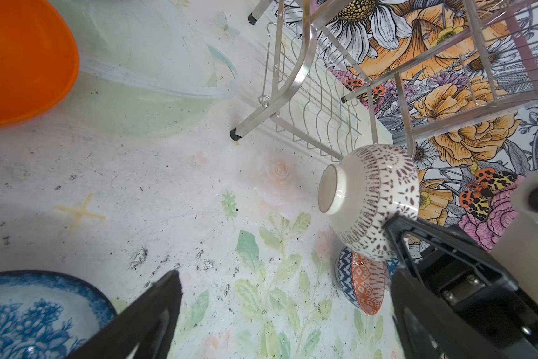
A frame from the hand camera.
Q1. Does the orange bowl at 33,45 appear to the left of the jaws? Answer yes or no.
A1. Yes.

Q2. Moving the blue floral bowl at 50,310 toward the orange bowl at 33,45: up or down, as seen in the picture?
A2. Up.

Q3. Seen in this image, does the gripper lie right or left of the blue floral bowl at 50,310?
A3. Right.

